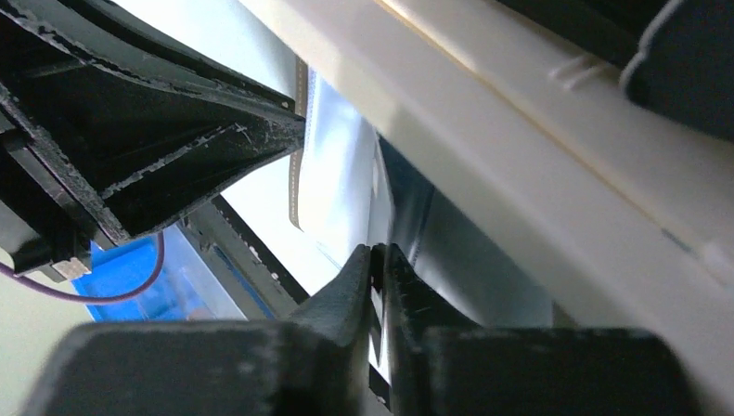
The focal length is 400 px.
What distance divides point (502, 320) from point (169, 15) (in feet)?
0.821

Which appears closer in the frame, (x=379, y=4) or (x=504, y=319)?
(x=379, y=4)

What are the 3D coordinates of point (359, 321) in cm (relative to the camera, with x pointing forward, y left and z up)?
(7.9, 0.1, -2.3)

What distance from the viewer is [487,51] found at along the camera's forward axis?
0.196 feet

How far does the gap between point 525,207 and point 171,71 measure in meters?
0.122

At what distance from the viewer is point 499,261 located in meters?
0.125

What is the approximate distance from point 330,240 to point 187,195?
74mm

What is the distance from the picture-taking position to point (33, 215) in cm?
11.7

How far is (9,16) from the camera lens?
0.291 ft

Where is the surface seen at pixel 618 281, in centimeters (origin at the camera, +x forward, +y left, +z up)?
(4.2, -2.7, -0.8)

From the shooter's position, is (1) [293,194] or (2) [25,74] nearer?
(2) [25,74]

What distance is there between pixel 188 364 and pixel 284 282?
262 millimetres

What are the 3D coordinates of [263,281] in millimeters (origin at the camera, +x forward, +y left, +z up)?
(319, 82, -58)

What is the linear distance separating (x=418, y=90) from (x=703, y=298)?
0.134ft

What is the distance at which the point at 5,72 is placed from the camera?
3.81 inches

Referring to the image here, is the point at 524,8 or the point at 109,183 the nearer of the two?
the point at 524,8

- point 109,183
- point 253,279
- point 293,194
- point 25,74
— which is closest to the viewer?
point 25,74

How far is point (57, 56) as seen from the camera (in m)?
0.103

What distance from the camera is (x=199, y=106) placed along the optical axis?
134mm

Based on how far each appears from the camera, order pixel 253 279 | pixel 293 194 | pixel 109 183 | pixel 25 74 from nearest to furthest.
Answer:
pixel 25 74 < pixel 109 183 < pixel 293 194 < pixel 253 279

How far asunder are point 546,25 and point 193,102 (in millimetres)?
110

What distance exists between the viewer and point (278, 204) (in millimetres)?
240

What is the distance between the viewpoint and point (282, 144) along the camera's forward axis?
0.162 m
